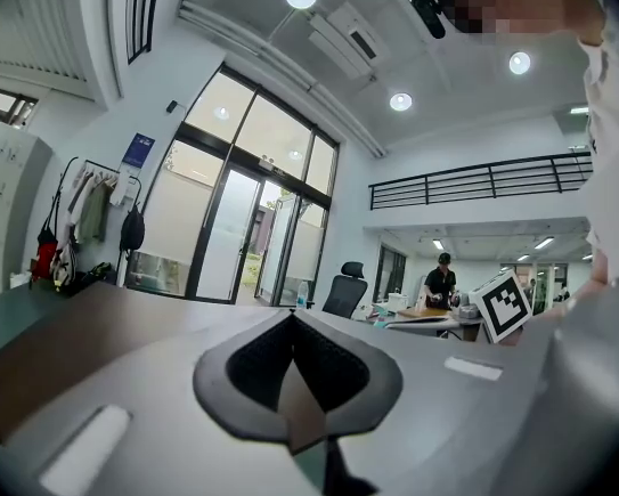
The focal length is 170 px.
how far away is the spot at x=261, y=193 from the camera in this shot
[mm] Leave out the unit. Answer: 2888
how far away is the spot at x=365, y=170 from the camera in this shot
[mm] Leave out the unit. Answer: 4543
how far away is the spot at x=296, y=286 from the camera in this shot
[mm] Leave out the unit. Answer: 3627
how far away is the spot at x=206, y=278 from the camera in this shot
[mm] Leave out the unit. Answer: 2426
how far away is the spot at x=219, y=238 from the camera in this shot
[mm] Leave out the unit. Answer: 2506
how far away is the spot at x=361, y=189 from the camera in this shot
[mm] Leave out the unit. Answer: 4441
